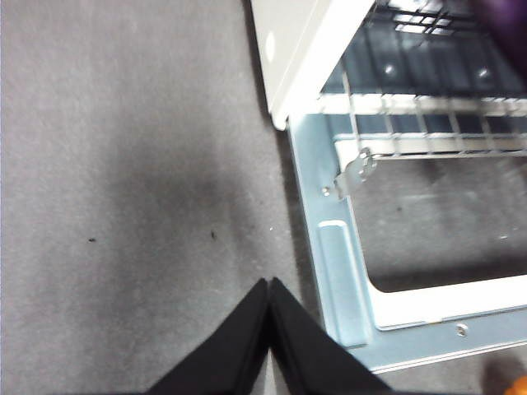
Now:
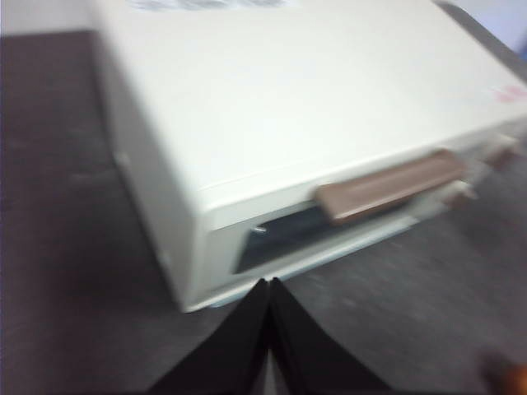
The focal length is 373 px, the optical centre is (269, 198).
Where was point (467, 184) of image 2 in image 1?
out of view
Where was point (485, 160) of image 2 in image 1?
out of view
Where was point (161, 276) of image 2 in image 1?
[255, 87]
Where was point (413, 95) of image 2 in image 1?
out of view
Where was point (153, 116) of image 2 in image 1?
out of view
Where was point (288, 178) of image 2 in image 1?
out of view
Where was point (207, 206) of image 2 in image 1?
out of view
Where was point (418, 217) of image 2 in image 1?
out of view
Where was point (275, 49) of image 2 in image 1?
out of view
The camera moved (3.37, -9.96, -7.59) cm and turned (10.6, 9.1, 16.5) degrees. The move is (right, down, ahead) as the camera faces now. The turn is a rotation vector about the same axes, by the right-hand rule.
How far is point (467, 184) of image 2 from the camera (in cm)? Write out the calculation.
In image 1: out of view, so can't triangulate
Depth ~ 43.3 cm
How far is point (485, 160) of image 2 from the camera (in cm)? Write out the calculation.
In image 1: out of view, so can't triangulate
Depth ~ 38.8 cm
